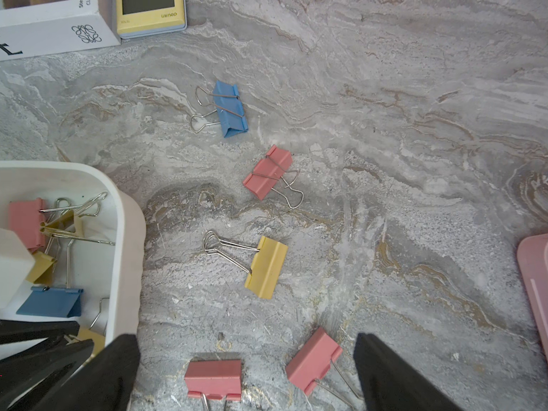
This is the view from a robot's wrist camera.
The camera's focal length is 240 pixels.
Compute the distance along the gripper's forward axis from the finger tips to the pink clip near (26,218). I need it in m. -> Roughly 0.143 m ahead of the tips.
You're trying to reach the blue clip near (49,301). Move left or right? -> I'm going with left.
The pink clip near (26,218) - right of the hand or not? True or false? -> False.
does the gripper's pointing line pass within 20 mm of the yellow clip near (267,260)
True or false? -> False.
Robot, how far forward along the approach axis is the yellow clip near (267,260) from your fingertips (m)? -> 0.119 m from the fingertips.
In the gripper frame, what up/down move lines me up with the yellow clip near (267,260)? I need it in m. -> Move 0.052 m down.
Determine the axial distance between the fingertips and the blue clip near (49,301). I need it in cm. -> 10.6 cm or so.
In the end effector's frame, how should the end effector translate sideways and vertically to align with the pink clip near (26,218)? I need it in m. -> Move 0.221 m left and 0.024 m down.
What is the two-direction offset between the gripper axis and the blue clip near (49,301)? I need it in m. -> Go 0.194 m left and 0.089 m down.
